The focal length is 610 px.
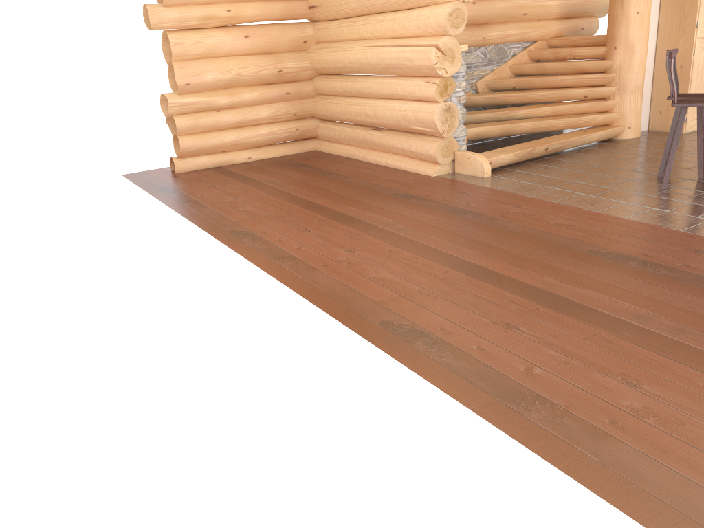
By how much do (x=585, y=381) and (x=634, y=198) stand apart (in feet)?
11.8

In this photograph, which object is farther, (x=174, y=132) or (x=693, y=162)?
(x=174, y=132)

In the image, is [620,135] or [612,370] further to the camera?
[620,135]

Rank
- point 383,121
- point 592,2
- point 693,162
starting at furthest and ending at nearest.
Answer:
point 592,2 > point 383,121 > point 693,162

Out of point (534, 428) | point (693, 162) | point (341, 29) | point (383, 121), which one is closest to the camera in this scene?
point (534, 428)

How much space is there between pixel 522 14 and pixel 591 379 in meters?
7.54

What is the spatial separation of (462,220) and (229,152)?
15.8 feet

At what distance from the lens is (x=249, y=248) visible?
5.40 meters

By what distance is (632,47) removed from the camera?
8579mm

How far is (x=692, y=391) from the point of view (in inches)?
113

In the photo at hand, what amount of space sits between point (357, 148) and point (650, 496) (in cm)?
731

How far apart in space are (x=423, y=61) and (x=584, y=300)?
4.23 meters

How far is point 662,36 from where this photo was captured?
8.94 m

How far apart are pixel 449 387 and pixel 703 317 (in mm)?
1674

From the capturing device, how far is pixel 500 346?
3.42m

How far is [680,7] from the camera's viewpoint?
8.62m

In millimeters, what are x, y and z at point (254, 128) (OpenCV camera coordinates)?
(-1504, -2099, 9426)

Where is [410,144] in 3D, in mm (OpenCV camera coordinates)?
(751, -1551, 7884)

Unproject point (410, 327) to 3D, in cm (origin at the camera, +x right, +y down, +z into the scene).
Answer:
(35, 39, 372)

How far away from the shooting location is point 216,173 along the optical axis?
8.76 metres

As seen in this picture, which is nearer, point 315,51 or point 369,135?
point 369,135

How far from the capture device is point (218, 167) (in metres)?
9.19

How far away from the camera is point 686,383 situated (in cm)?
295
